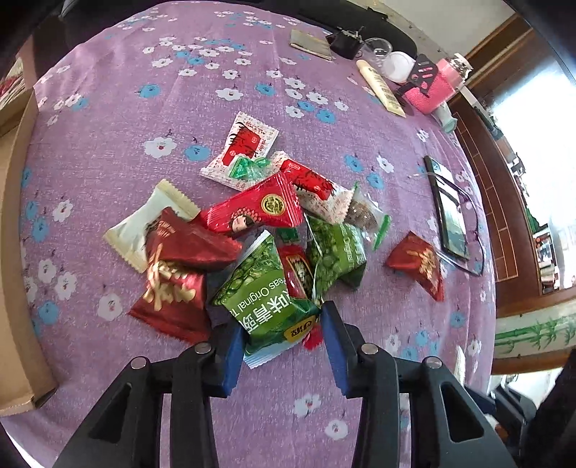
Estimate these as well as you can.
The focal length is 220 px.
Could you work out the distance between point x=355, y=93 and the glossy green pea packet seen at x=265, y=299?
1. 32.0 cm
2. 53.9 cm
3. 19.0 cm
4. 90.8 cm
1
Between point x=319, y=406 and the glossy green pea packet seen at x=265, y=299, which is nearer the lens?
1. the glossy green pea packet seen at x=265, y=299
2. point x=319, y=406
1
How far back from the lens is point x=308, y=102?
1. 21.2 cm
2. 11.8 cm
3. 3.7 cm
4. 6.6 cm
1
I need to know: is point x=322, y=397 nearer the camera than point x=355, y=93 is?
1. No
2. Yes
2
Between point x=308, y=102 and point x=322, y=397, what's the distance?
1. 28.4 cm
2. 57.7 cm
1
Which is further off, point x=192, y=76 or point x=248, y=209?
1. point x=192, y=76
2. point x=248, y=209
1
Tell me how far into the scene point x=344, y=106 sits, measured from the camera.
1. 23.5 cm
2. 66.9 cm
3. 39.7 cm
1
